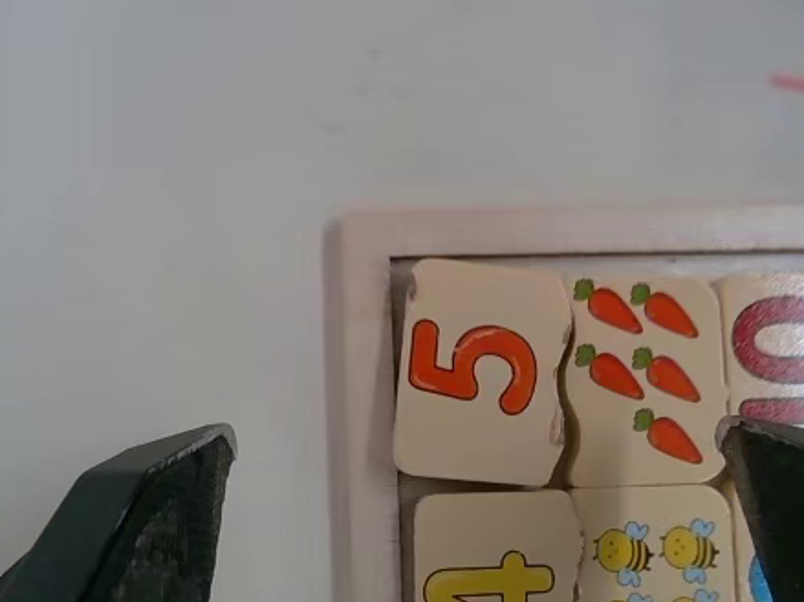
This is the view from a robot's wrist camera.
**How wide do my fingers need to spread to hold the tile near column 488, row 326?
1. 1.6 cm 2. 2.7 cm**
2

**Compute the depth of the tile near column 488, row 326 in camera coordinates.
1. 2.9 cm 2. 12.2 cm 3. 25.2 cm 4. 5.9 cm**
2

